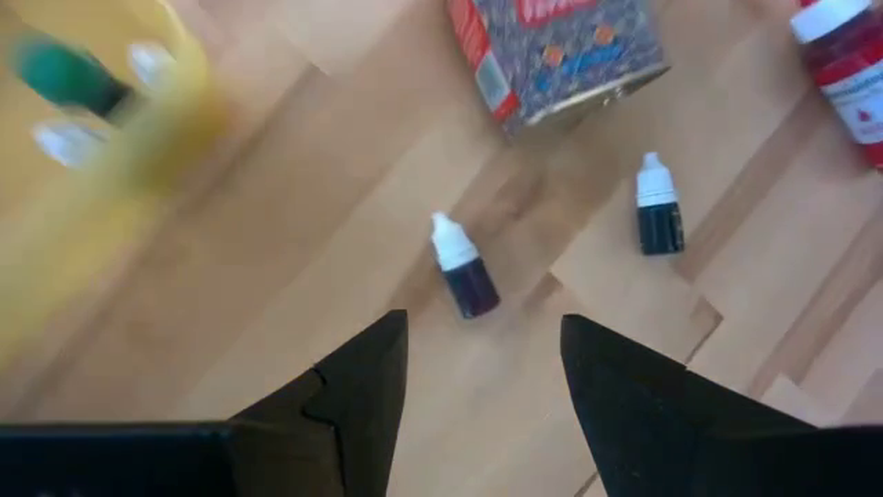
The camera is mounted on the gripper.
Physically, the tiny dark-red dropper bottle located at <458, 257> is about two inches in length.
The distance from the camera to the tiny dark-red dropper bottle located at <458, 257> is eight inches.
